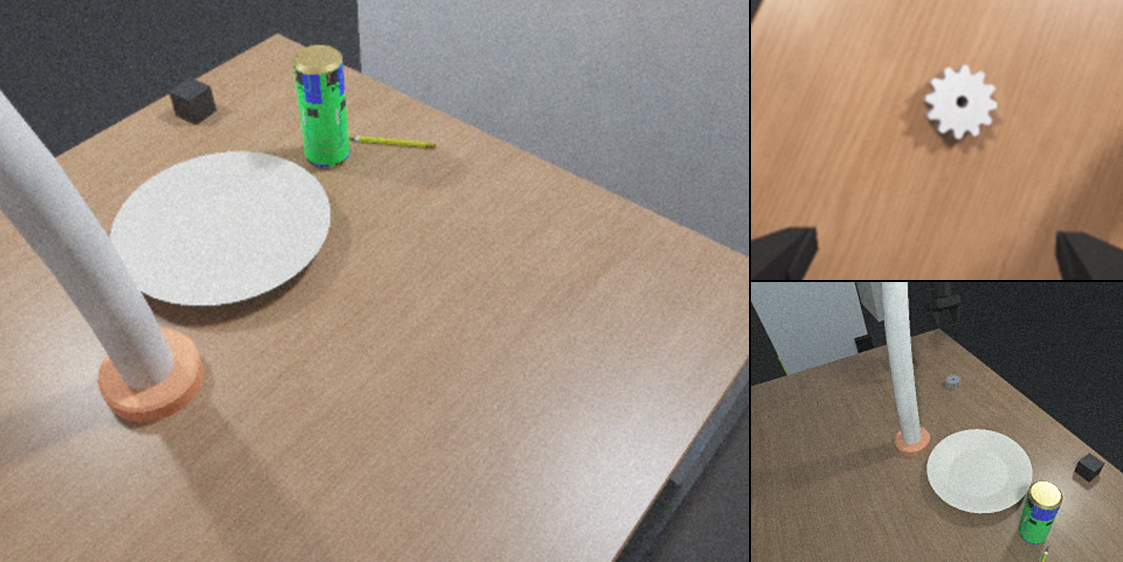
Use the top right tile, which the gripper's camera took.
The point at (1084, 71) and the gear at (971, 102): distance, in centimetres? 10.1 centimeters.
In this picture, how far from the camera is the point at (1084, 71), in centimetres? 33.0 centimeters.
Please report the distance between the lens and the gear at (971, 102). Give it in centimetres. 29.6 centimeters.
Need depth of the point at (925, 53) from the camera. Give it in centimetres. 31.1 centimeters.
